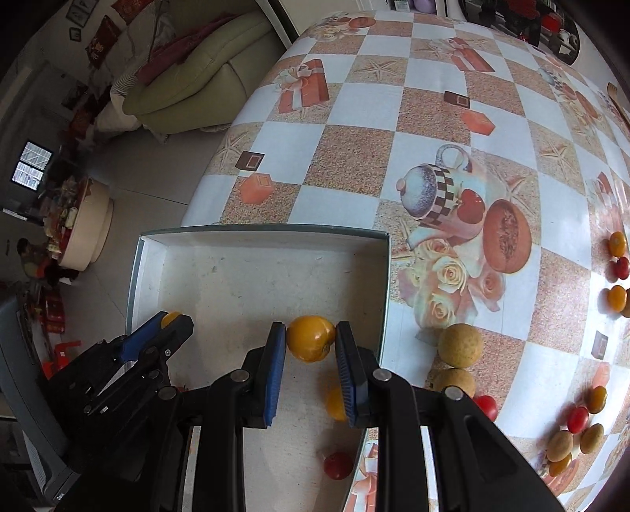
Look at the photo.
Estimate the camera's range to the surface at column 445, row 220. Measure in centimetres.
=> 14.0
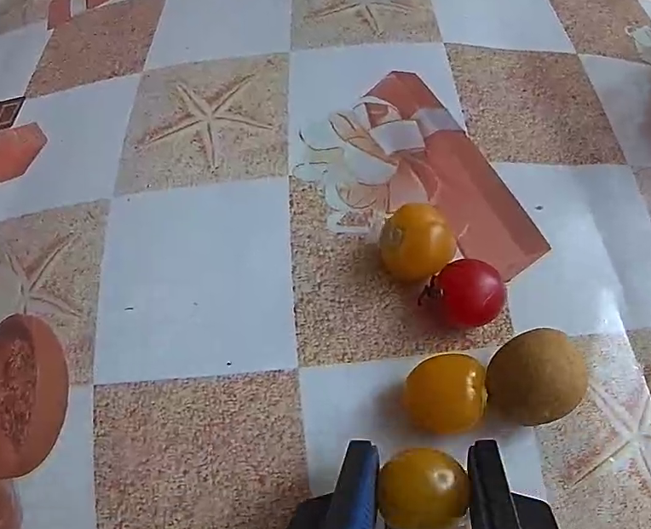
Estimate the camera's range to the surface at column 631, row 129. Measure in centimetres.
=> 18.4
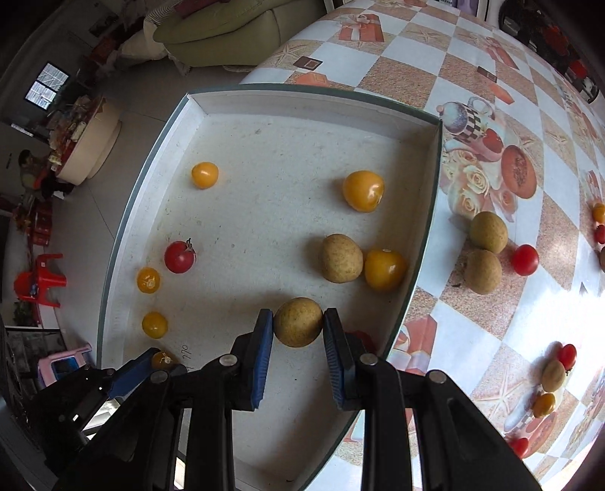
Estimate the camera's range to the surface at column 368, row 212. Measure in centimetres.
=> 13.8
